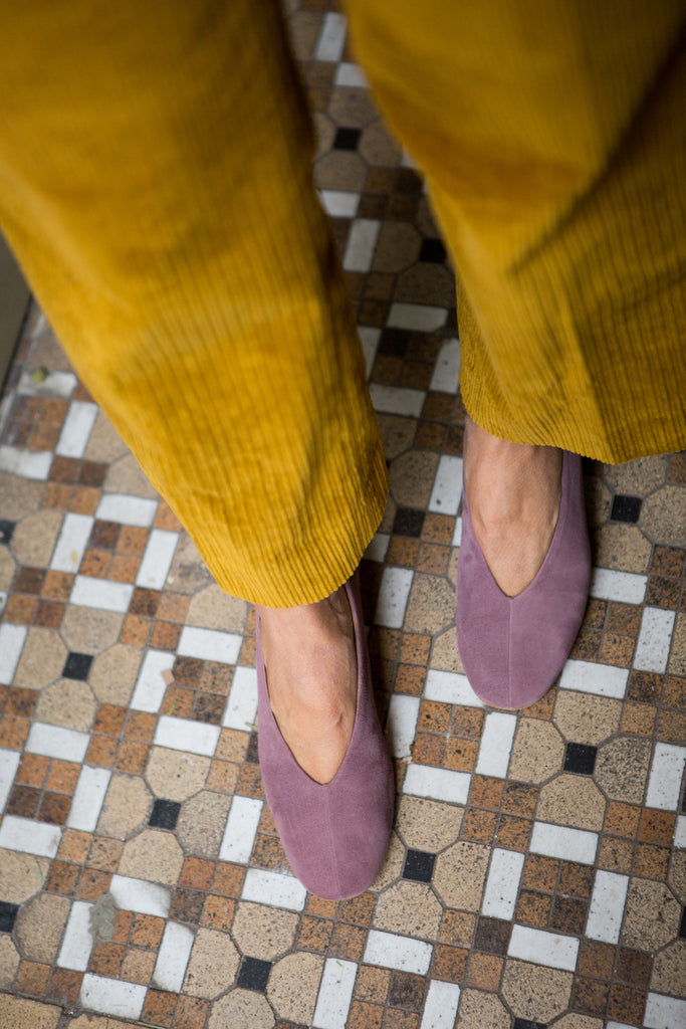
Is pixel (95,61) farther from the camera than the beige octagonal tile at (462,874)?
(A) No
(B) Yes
A
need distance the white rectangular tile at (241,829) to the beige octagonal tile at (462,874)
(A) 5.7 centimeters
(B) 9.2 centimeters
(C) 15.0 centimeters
C
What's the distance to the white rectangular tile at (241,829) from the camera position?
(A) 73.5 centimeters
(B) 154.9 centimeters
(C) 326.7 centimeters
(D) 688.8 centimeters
A
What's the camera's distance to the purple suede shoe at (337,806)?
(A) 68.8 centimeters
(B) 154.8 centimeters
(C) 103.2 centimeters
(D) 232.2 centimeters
A
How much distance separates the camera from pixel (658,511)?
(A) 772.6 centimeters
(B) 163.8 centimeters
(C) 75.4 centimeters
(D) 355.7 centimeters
C
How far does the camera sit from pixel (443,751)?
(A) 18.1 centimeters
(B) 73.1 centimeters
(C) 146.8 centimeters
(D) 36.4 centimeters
B
